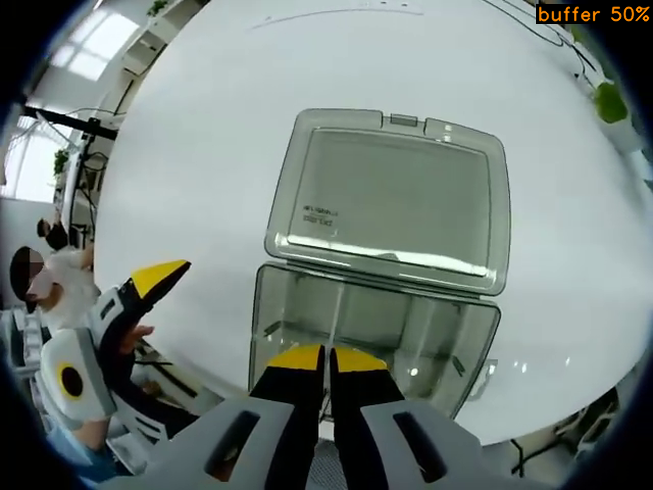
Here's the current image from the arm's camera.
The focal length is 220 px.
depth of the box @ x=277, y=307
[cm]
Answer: 16.4 cm.
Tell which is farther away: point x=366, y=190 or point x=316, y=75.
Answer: Point x=316, y=75.
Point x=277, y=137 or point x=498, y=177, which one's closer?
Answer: Point x=498, y=177.
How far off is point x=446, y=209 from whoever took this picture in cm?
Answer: 12.6 cm.
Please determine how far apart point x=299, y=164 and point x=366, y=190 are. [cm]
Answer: 5.2 cm.
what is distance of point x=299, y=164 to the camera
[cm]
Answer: 14.7 cm.
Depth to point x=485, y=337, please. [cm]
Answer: 10.2 cm.
